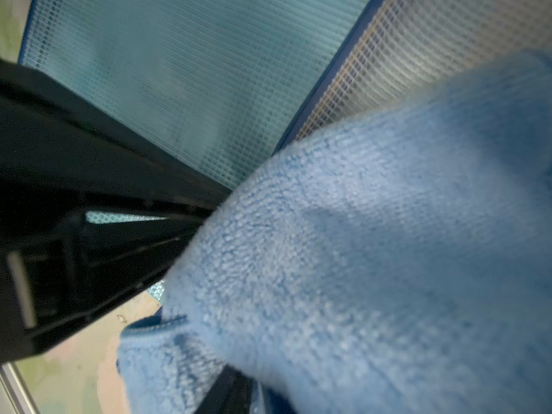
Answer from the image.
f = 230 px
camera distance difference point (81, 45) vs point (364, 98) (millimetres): 56
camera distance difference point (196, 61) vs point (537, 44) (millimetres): 50
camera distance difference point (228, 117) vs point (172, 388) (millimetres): 41
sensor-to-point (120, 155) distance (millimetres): 72
